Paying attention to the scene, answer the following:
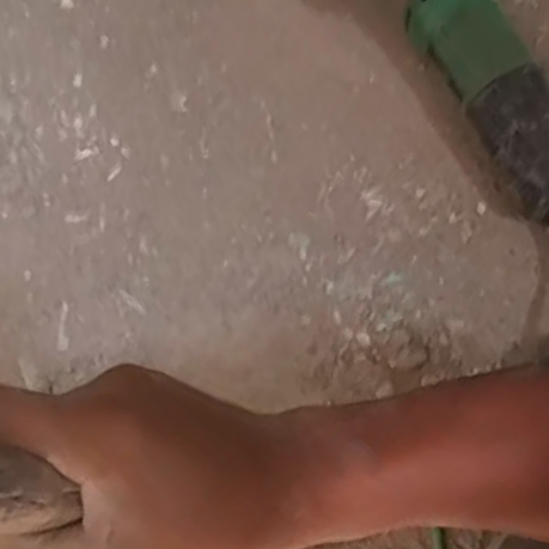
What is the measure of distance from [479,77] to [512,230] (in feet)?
0.372

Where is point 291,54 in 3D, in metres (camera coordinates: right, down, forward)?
(0.014, -0.173, 0.660)

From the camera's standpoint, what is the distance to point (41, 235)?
0.638m

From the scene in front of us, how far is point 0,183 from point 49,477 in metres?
0.433

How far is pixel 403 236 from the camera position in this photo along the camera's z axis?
1.984ft

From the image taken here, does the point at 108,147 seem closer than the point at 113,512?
No

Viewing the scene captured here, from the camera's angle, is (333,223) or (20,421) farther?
(333,223)

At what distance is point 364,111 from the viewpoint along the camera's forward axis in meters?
0.632

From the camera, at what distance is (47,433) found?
264mm

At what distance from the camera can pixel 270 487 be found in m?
0.303

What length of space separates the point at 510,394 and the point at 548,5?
42.6 cm

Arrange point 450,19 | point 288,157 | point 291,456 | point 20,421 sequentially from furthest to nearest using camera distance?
1. point 288,157
2. point 450,19
3. point 291,456
4. point 20,421

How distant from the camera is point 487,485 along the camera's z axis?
0.302 meters

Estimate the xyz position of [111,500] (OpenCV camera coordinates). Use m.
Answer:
(-0.054, 0.076, 0.276)

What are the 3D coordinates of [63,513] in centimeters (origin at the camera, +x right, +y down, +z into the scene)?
(-7.0, 8.1, 27.7)

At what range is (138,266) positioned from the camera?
62.2 centimetres

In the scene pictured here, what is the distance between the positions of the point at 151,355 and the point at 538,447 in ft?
1.193

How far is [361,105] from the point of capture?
0.634 meters

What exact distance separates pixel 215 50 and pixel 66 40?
0.119 m

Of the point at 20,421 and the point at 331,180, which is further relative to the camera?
the point at 331,180

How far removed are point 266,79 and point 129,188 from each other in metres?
0.136

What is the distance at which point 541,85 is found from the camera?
22.54 inches

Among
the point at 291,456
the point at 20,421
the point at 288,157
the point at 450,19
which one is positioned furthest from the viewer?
the point at 288,157
